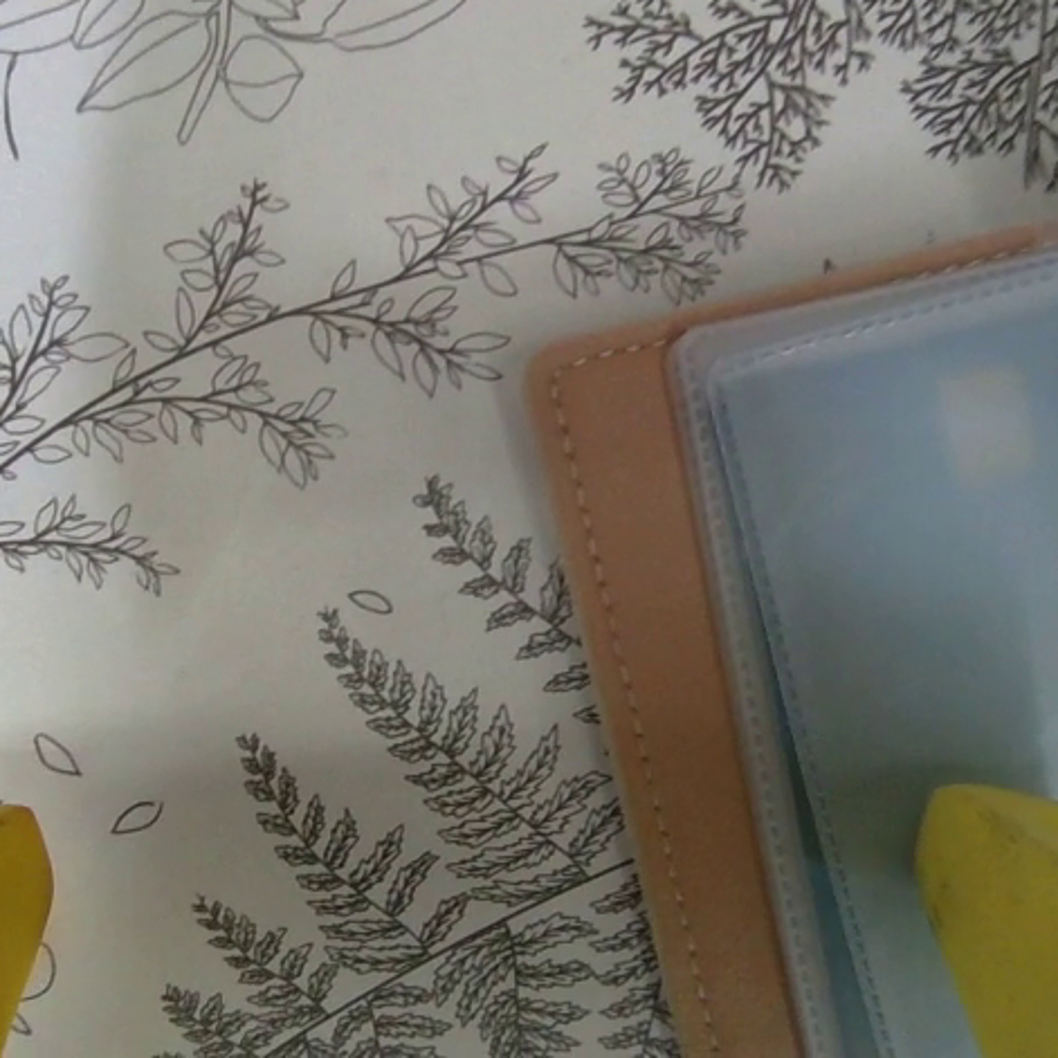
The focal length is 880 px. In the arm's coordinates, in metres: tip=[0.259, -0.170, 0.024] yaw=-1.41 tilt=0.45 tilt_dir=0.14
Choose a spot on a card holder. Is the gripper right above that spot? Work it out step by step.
Card holder: pixel (598, 389)
Where the gripper would land: (478, 806)
Error right in the image ≈ 0.014 m
Error up in the image ≈ 0.048 m
Image right, in the arm's axes = (cos(yaw), sin(yaw)) = (cos(-1.41), sin(-1.41)) = (0.160, -0.987)
Image up, in the arm's axes = (-sin(yaw), cos(yaw)) = (0.987, 0.160)
Move = error right × image right + error up × image up = 0.014 × (0.160, -0.987) + 0.048 × (0.987, 0.160) = (0.050, -0.006) m
Goal = tip + move = (0.259, -0.170) + (0.050, -0.006) = (0.309, -0.176) m
Distance to move = √(0.050² + (-0.006)²) = 0.050 m
Lined up (within 0.02 m)? 0.050 ≥ 0.02, so no
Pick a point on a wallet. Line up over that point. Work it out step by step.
Wallet: pixel (863, 502)
Where the gripper would land: (478, 806)
Error right in the image ≈ 0.044 m
Error up in the image ≈ 0.035 m
Image right, in the arm's axes = (cos(yaw), sin(yaw)) = (cos(-1.41), sin(-1.41)) = (0.160, -0.987)
Image up, in the arm's axes = (-sin(yaw), cos(yaw)) = (0.987, 0.160)
Move = error right × image right + error up × image up = 0.044 × (0.160, -0.987) + 0.035 × (0.987, 0.160) = (0.042, -0.038) m
Goal = tip + move = (0.259, -0.170) + (0.042, -0.038) = (0.301, -0.208) m
Distance to move = √(0.042² + (-0.038)²) = 0.057 m
Lined up before moving (within 0.02 m)? 0.057 ≥ 0.02, so no
